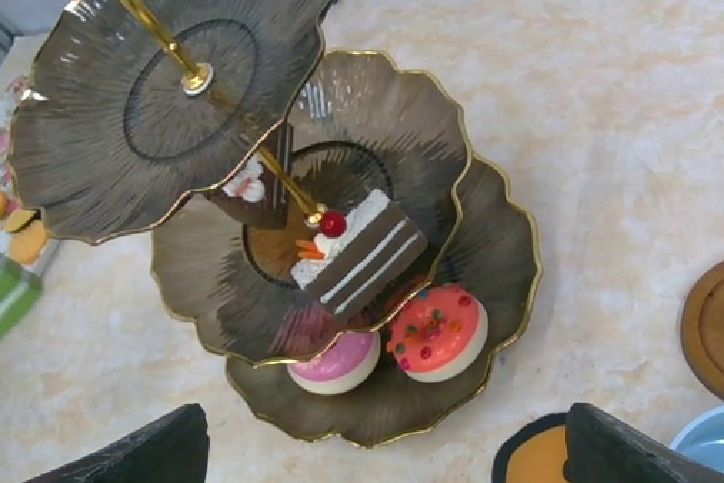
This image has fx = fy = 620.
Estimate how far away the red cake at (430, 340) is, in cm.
40.7
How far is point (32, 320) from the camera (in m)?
0.596
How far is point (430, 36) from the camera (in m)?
0.582
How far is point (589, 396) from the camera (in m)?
0.403
